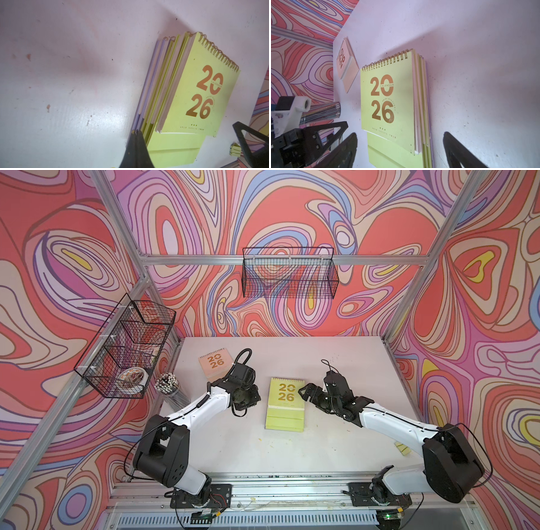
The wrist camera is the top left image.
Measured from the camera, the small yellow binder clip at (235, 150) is 41.0 centimeters away.
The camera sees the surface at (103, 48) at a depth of 14.2 centimeters.
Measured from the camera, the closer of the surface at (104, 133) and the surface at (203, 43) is the surface at (203, 43).
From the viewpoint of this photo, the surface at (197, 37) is 12.5 centimeters away.
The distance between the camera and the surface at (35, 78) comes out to 11.7 centimeters.
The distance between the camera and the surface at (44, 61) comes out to 11.8 centimeters.
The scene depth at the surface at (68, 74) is 13.0 centimeters.
